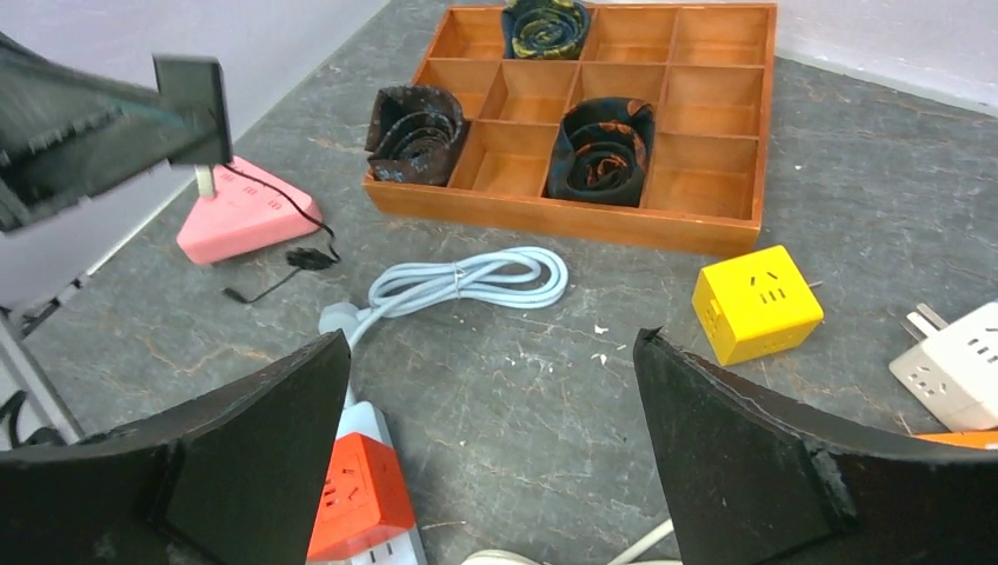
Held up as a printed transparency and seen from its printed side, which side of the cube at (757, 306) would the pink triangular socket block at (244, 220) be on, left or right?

left

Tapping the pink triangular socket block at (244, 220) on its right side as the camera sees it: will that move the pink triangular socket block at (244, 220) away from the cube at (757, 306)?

yes

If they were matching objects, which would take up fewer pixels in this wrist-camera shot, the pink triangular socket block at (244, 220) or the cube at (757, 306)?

the pink triangular socket block

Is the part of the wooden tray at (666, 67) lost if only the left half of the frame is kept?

yes

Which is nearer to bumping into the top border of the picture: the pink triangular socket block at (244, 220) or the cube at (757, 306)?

the pink triangular socket block

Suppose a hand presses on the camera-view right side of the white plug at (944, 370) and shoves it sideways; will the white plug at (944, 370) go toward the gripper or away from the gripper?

toward the gripper

